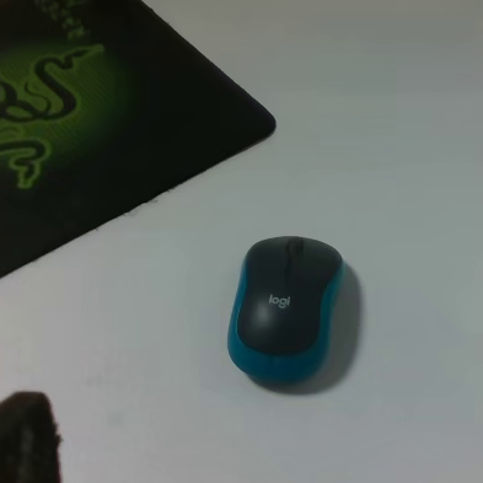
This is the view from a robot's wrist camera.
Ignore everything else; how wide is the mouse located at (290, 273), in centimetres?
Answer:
Around 5.3 centimetres across.
